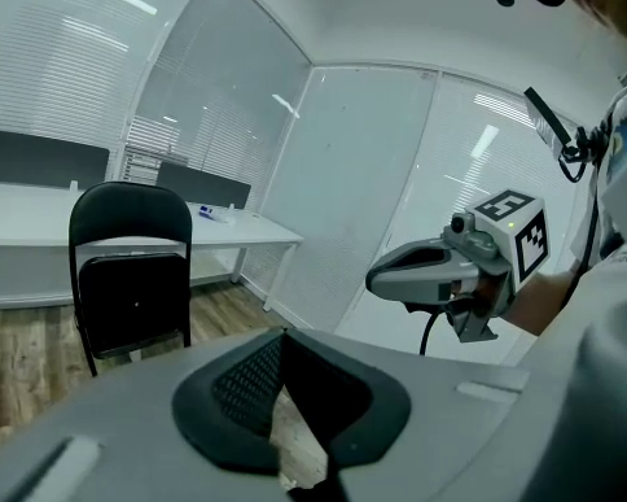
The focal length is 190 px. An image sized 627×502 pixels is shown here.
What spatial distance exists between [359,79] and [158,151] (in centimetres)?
165.0

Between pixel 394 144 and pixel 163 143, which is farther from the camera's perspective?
pixel 394 144

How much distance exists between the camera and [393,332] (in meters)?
1.36

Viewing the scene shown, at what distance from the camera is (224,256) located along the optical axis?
1.74m

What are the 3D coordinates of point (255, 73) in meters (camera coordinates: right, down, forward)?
(-0.377, -1.319, 1.066)

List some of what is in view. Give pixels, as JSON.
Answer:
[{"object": "chair", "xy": [132, 275]}]

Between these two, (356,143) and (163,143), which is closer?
(163,143)

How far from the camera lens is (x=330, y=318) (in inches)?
61.56

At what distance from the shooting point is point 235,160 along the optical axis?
132.4cm

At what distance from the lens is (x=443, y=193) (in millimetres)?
1171

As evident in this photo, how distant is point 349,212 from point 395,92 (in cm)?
102.4

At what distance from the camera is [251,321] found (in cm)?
151.2

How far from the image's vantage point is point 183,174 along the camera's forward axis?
1.00 meters

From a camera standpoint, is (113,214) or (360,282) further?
(360,282)

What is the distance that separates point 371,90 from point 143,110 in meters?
1.63

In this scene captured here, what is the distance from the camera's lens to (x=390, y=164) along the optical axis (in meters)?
1.30

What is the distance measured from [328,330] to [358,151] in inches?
56.55

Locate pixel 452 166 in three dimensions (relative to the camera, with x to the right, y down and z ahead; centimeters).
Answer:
(94.7, -53.3, 112.7)
